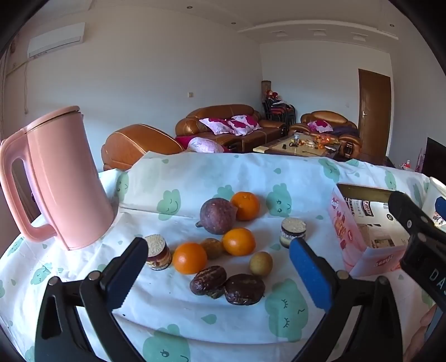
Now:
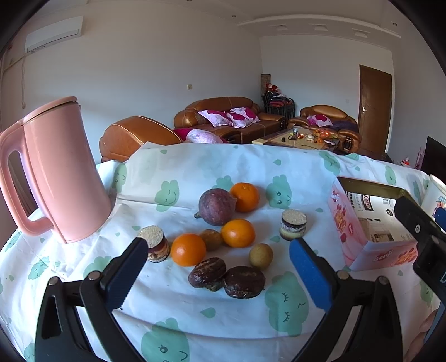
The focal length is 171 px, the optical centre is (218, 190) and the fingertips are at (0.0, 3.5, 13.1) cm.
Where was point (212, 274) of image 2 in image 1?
[213, 281]
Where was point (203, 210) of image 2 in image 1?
[205, 220]
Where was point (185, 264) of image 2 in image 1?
[187, 272]
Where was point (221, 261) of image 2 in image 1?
[221, 269]
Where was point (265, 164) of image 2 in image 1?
[265, 173]
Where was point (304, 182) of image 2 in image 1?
[304, 190]
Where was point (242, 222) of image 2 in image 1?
[242, 230]
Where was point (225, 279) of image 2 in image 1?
[226, 286]
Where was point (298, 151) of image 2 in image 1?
[298, 159]
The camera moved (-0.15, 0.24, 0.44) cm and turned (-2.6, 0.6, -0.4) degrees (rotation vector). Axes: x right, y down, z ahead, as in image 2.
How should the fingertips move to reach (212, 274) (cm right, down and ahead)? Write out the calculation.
In image 1: (213, 281)
Lens distortion: too large to triangulate
Depth ≈ 13.5 cm
Right of the camera ≈ -0.4 cm
Down from the camera ≈ 7.2 cm
From the fingertips = (right, down, depth) − fingertips = (-0.4, 7.2, 13.5) − (0.0, 3.5, 13.1) = (-0.4, 3.7, 0.4) cm
If I closed now, would that point be between the fingertips? no
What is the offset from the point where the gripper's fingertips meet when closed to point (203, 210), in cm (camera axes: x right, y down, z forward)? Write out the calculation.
In image 1: (205, 220)
Lens distortion: small
With the camera's turn undone = (205, 220) rotated by (2.6, -0.6, 0.4) degrees = (203, 212)
Parallax in y = 212 − 210 = 2 px, too small to triangulate
Depth ≈ 21.1 cm
Right of the camera = (x − centre x) × depth ÷ focal length = (203 − 218) × 21.1 ÷ 171 = -1.9 cm
Down from the camera = (y − centre y) × depth ÷ focal length = (210 − 190) × 21.1 ÷ 171 = 2.5 cm
From the fingertips = (right, down, depth) − fingertips = (-1.9, 2.5, 21.1) − (0.0, 3.5, 13.1) = (-1.9, -1.0, 8.0) cm
If I closed now, would that point be between the fingertips? no
